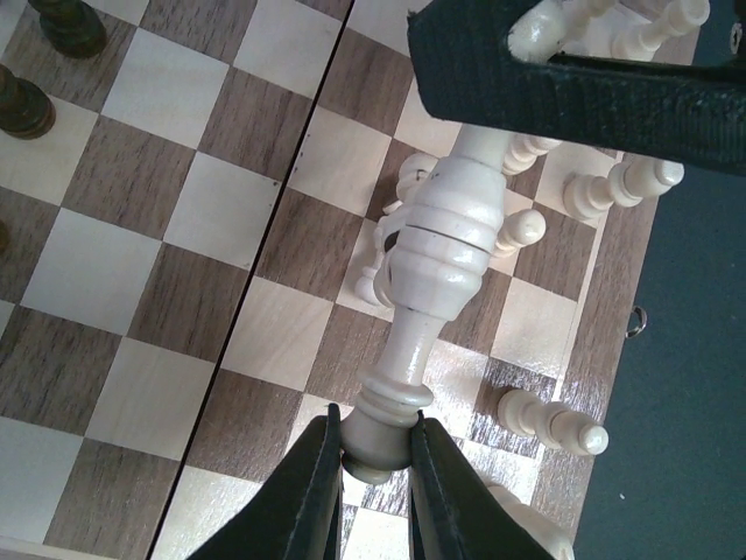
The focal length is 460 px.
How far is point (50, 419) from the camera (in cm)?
13.0
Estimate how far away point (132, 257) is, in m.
0.137
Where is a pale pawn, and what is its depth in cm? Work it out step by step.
Location: (557, 426)
Edges: (544, 444), (562, 402)
Apparent span = sqrt((562 - 544)^2 + (444 - 402)^2) = 46 px
Actual span: about 1.4 cm
Distance = focal length * actual span / apparent span = 460 * 1.4 / 46 = 14.0 cm
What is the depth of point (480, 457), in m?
0.162
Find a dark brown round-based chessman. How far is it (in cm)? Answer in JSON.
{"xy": [74, 28], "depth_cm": 12.7}
